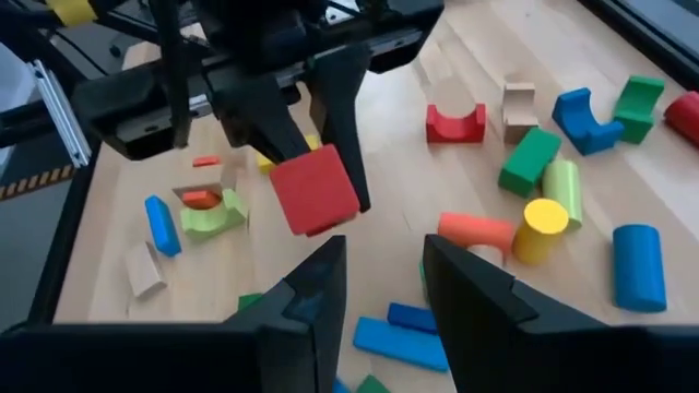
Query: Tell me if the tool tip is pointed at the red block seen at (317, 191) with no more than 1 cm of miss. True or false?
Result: False.
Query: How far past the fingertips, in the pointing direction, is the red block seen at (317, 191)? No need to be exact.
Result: 4 cm.
